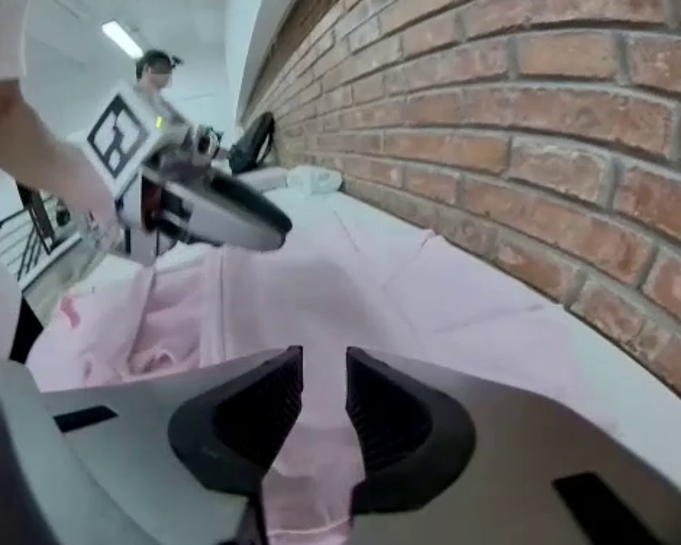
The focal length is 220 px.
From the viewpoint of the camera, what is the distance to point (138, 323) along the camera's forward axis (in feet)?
0.552

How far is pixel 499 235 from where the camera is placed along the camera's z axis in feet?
0.834

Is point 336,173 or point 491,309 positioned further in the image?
point 336,173

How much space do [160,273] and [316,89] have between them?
0.674 m

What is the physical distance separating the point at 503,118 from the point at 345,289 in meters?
0.272

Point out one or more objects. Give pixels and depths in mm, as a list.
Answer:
- cloth [347,292]: 224 mm

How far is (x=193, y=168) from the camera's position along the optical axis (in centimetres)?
15.6

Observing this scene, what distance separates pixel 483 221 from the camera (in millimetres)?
269

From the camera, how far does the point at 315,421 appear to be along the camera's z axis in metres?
0.121

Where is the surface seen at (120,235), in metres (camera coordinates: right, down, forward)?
(-0.203, -0.028, 0.145)

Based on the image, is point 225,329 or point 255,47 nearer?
point 225,329

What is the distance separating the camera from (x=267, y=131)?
1106mm

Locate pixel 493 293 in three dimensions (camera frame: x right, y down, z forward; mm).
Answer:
(166, 26, 217)

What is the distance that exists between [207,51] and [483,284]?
5.091 meters

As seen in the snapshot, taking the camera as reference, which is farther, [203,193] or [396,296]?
[396,296]

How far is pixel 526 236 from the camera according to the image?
0.220 meters

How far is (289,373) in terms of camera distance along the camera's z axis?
0.321ft

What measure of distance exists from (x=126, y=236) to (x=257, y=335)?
0.504 feet
